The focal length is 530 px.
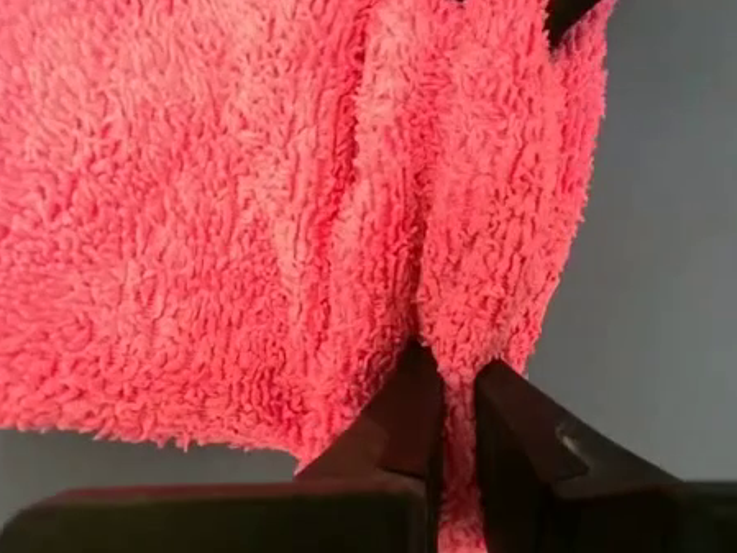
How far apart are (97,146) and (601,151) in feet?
0.332

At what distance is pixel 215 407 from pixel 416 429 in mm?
59

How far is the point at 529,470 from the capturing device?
6.1cm

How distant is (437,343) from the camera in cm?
10.1

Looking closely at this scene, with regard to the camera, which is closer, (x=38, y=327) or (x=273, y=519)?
(x=273, y=519)

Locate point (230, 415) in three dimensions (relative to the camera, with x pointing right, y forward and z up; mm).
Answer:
(-29, 115, -30)

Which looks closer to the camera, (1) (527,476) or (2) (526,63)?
(1) (527,476)

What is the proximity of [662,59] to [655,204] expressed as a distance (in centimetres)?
2.8

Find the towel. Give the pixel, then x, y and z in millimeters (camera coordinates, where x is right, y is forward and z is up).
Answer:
(169, 199), at (-41, 113, 16)

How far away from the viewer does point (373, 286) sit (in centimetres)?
10.4

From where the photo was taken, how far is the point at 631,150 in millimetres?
101

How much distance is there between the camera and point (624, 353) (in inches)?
4.11

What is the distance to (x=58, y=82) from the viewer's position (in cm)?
11.1

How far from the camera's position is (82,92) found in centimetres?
11.1

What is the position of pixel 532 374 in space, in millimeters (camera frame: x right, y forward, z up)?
(33, 104, -20)

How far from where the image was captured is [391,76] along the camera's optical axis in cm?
10.1

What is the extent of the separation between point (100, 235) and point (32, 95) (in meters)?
0.031

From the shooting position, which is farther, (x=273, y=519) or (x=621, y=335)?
(x=621, y=335)
